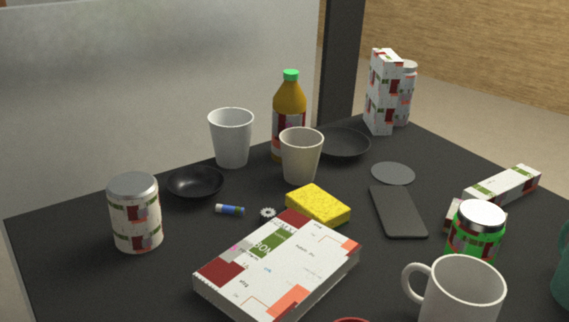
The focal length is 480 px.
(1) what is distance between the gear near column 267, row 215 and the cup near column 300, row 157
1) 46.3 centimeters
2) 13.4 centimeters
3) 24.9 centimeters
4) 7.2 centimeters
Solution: 2
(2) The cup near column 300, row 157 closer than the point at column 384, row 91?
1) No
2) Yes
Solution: 2
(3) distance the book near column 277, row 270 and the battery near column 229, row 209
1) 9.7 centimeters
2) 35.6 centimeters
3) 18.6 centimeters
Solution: 3
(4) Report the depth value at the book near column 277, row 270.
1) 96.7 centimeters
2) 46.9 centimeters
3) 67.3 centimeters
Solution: 3
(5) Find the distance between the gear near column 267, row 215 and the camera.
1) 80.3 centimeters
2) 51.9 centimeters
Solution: 1
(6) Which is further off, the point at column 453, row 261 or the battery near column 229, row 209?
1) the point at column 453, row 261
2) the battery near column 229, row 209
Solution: 2
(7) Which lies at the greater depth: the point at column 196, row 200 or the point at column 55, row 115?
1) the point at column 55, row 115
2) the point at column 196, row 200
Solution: 1
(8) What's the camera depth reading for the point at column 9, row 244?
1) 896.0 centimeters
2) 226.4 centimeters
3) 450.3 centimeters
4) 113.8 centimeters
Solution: 4
